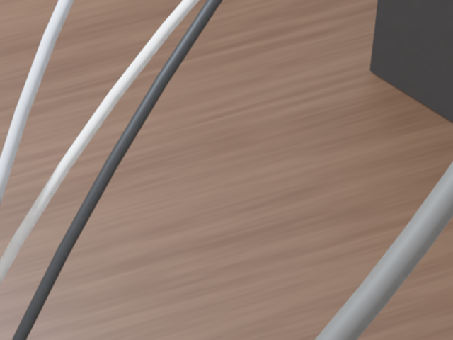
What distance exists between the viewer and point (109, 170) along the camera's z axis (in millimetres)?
509

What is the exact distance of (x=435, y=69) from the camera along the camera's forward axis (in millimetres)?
816

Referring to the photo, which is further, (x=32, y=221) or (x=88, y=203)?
(x=32, y=221)

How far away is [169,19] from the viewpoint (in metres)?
0.56

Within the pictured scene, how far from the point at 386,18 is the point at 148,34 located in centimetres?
13.2

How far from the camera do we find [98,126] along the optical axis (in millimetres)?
556

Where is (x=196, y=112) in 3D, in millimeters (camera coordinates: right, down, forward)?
(-15, -29, 844)

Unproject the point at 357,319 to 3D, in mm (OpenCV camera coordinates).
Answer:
(47, 54, 600)

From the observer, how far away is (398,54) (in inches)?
32.58

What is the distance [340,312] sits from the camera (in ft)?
1.98

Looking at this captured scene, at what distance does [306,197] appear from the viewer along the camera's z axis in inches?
32.14

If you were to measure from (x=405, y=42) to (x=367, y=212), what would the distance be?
0.09 metres

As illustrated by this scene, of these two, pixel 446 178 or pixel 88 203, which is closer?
pixel 88 203

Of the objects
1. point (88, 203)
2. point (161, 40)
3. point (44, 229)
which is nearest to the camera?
point (88, 203)

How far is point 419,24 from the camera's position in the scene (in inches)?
31.44

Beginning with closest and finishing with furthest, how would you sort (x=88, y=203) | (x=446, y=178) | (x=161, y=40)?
(x=88, y=203) < (x=161, y=40) < (x=446, y=178)

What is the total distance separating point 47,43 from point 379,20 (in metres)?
0.31

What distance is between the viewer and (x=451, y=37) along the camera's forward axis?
0.79 meters

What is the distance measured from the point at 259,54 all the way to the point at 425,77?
91 mm

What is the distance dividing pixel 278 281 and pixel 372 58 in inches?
5.19

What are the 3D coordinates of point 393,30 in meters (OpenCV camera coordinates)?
(0.082, -0.068, 0.817)

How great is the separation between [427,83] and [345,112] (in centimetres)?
4.4
